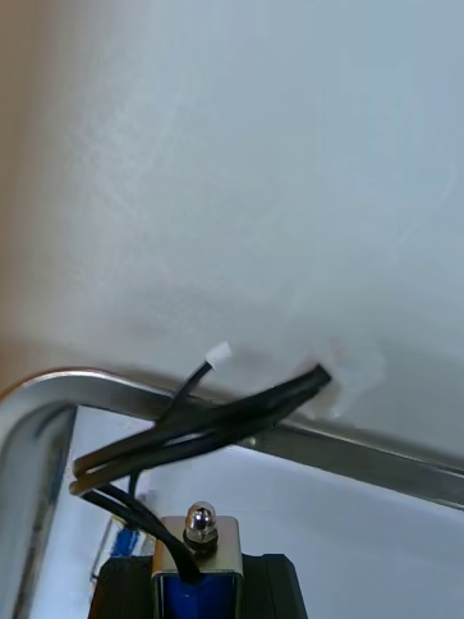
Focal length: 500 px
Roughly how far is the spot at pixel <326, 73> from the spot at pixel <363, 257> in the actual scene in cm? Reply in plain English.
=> It's about 6.1 cm.
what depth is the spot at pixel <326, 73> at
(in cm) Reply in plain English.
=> Approximately 16.8 cm.
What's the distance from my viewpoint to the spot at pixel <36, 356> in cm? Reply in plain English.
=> Estimated at 18.2 cm.
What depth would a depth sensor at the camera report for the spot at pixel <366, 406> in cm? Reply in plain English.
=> That's 18.7 cm.
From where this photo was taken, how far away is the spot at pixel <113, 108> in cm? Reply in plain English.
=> Maybe 16.9 cm.
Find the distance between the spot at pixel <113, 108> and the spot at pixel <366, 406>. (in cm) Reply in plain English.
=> About 13.8 cm.
